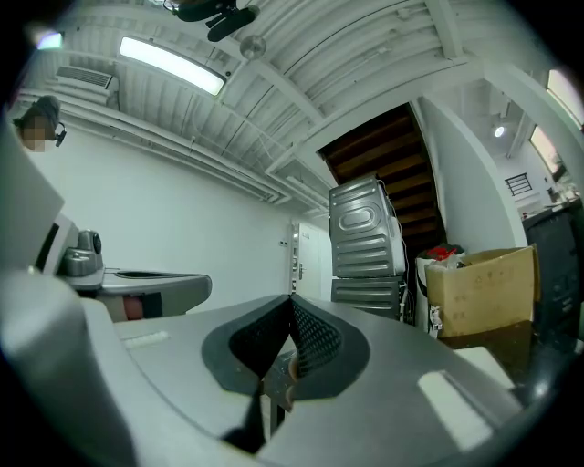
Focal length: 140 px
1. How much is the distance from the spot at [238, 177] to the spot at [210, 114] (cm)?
Looks like 92.8 centimetres.
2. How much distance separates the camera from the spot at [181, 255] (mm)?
1411 millimetres.
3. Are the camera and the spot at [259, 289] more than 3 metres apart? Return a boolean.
False
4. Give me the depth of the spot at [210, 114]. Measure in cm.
About 124.5 centimetres from the camera.
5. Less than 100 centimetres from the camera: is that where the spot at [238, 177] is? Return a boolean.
False
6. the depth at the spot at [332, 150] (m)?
I'd estimate 1.639 metres.
